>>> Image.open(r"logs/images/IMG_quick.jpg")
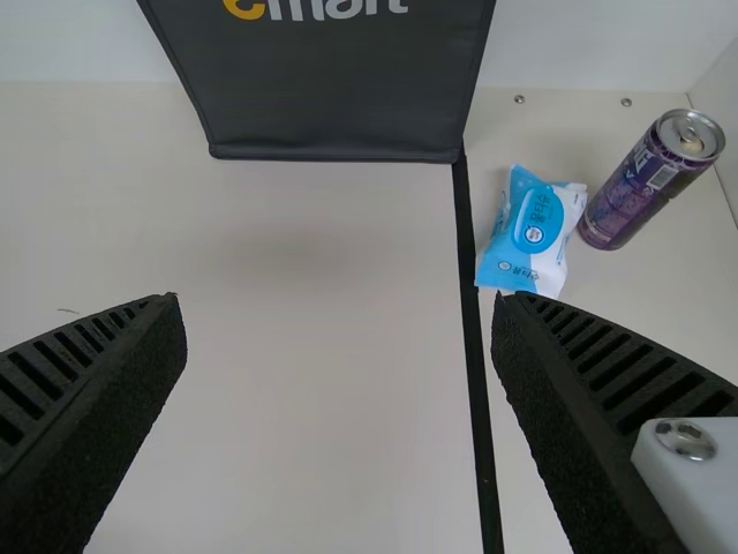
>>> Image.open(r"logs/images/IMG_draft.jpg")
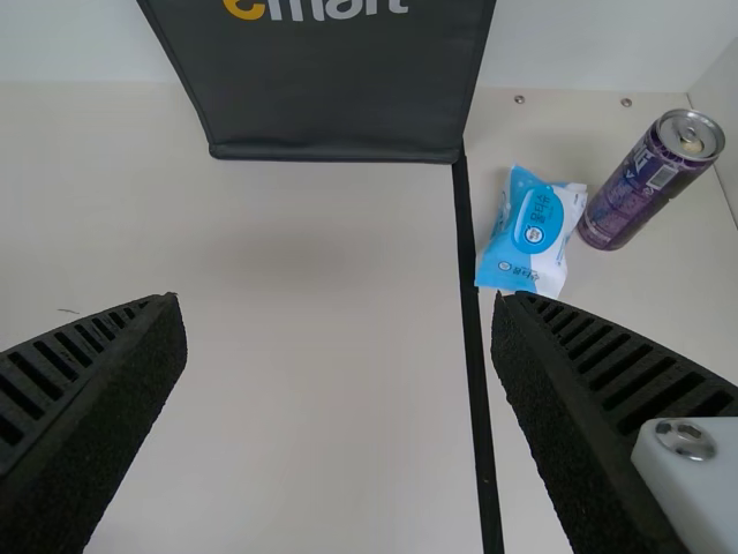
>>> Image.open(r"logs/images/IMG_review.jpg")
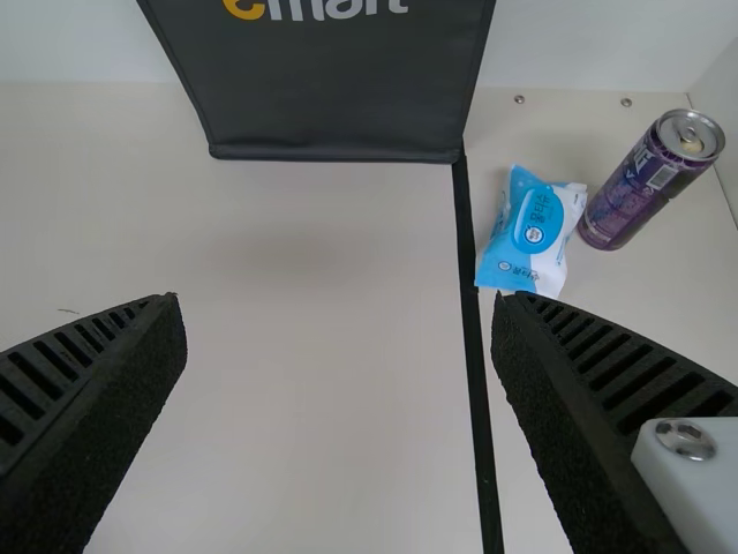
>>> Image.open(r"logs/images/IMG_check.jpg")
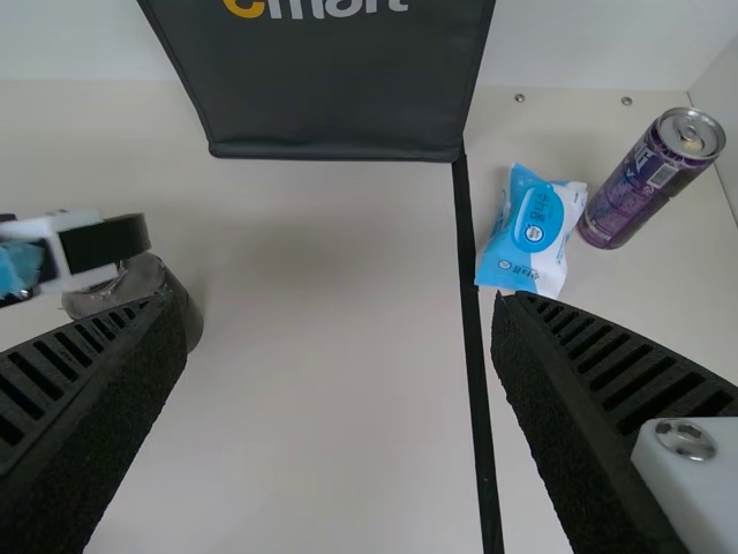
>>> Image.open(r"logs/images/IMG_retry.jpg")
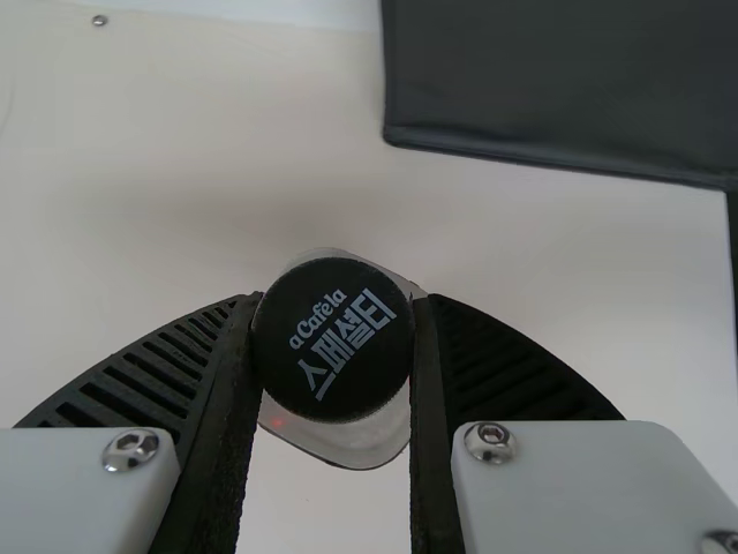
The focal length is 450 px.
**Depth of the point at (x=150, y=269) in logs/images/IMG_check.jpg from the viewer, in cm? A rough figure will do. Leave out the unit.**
34

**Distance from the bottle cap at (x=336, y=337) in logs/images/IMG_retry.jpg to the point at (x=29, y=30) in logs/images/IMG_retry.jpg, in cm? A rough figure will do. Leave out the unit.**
56

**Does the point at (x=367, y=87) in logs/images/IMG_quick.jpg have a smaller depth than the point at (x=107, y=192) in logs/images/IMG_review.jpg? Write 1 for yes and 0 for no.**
1

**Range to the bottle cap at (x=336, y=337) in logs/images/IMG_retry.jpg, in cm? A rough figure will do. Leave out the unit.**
10

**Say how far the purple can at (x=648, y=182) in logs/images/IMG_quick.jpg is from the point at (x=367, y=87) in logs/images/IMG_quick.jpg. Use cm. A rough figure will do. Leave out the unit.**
27

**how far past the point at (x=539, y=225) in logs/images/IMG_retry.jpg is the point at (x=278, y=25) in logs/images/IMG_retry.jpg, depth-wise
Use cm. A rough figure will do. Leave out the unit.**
8

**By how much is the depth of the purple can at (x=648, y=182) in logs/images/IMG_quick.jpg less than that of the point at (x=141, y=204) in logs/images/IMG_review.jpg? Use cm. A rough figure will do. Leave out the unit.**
12

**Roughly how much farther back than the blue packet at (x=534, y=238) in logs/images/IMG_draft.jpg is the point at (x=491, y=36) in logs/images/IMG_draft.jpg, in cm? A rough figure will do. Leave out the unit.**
10

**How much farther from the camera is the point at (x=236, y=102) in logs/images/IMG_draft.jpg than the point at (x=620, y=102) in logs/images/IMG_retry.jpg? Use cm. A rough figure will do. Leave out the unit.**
16

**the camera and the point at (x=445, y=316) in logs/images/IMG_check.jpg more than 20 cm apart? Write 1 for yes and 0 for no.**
1

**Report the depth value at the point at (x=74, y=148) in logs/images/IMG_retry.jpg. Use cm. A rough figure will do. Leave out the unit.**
41

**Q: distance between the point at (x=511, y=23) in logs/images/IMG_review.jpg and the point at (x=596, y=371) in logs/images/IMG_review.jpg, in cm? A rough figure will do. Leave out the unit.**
55

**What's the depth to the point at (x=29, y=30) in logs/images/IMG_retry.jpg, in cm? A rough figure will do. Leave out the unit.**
46

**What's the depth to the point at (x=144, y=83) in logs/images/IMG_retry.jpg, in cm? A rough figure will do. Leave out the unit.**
43

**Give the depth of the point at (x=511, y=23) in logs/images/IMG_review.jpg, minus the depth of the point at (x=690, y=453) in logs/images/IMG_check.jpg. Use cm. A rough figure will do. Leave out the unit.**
46

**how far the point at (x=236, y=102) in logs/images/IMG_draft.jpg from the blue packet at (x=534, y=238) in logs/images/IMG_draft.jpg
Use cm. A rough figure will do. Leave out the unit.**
33

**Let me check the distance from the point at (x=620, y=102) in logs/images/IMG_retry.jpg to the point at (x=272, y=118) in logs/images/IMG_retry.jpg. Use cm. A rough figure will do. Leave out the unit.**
28

